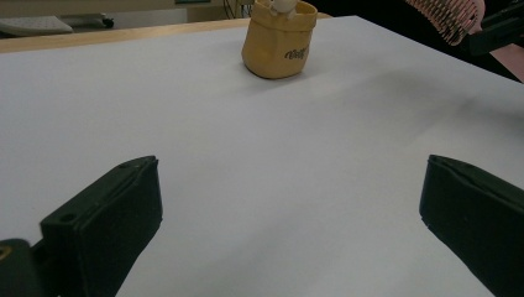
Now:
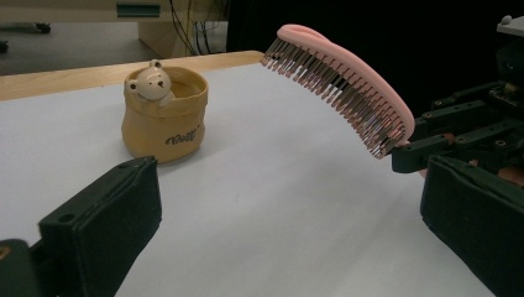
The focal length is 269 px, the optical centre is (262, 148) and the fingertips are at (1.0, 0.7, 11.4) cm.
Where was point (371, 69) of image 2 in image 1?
out of view
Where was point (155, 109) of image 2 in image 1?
[282, 22]
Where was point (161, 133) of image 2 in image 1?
[283, 46]
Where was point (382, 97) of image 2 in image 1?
out of view
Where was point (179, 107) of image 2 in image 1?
[300, 21]
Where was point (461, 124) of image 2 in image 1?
out of view
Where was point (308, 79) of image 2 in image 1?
out of view
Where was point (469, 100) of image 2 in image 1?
out of view
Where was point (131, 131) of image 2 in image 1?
[255, 49]
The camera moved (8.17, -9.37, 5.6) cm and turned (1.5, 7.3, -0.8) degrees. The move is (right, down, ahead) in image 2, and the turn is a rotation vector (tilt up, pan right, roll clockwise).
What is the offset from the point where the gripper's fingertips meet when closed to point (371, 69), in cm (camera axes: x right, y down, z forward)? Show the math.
In image 1: out of view, so can't triangulate
Estimated depth ~ 14.7 cm
Right of the camera = (x - centre x) * depth / focal length = (371 - 262) * 14.7 / 269 = 6.0 cm
Down from the camera = (y - centre y) * depth / focal length = (69 - 148) * 14.7 / 269 = -4.3 cm
From the fingertips = (right, down, depth) - fingertips = (6.0, -4.3, 14.7) - (1.0, 0.7, 11.4) = (5.0, -5.0, 3.3) cm
Between the fingers? no
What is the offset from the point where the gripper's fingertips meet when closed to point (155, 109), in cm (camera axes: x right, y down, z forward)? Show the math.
In image 1: (282, 22)
Lens distortion: small
With the camera's turn undone = (282, 22) rotated by (-1.5, -7.3, 0.8) degrees = (249, 31)
Parallax in x = 249 - 155 = 94 px
Pixels from centre = 249 - 262 = -13 px
Depth = (focal length * move right - pixels from centre * move ahead) / parallax = (269 * 8.17 - (-13) * 5.6) / 94 = (2197.73 - (-72.8)) / 94 = 2270.53 / 94 = 24.2 cm
Right of the camera = (x - centre x) * depth / focal length = (155 - 262) * 24.2 / 269 = -9.6 cm
Down from the camera = (y - centre y) * depth / focal length = (109 - 148) * 24.2 / 269 = -3.5 cm
From the fingertips = (right, down, depth) - fingertips = (-9.6, -3.5, 24.2) - (1.0, 0.7, 11.4) = (-10.6, -4.2, 12.8) cm
Between the fingers? no
